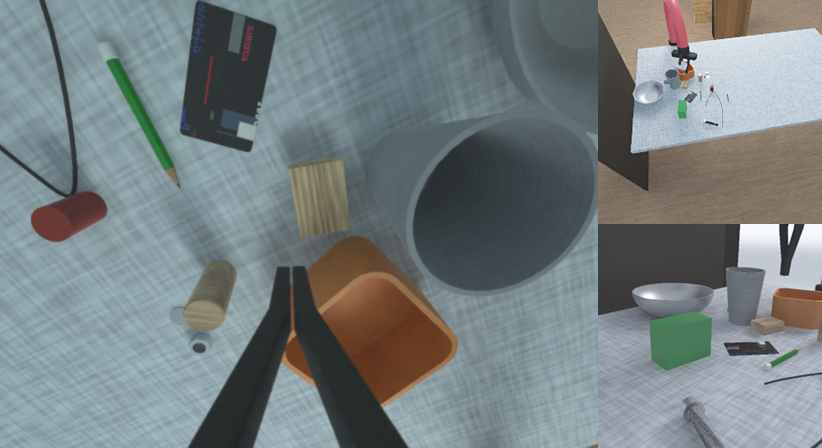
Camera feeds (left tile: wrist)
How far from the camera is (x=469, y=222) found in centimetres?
17.9

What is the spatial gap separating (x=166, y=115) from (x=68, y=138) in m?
0.075

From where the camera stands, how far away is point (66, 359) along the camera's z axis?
11.08 inches

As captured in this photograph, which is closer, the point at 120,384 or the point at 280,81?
the point at 280,81

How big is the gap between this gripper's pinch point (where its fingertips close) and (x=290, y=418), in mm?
282

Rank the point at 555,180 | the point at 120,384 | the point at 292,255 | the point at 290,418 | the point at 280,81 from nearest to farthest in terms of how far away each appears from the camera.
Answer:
the point at 555,180 < the point at 280,81 < the point at 292,255 < the point at 120,384 < the point at 290,418

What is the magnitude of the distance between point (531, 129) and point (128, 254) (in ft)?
0.932

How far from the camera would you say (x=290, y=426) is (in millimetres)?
331

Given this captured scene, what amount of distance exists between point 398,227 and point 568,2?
0.207 meters

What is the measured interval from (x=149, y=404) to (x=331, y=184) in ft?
1.014

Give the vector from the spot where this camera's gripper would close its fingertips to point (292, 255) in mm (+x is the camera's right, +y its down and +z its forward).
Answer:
(-3, 4, 125)

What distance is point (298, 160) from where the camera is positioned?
22.2 centimetres

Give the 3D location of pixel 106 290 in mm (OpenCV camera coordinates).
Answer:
(-174, 59, 255)

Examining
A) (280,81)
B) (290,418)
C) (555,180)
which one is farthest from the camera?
(290,418)

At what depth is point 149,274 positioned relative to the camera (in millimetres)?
252

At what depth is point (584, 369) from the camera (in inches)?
12.57

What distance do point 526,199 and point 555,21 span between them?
142mm

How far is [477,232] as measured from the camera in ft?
0.556

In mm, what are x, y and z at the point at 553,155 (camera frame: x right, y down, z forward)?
(116, -31, 129)

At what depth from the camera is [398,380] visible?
0.785 ft

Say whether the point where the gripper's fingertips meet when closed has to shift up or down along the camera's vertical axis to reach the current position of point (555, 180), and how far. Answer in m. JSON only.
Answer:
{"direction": "up", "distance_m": 0.045}

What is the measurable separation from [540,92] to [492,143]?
0.043m

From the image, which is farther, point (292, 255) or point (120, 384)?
point (120, 384)

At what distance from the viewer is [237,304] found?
26.7cm

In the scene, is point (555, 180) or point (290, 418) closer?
point (555, 180)

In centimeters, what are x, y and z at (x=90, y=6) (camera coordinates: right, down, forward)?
(-13.3, -13.9, 18.2)
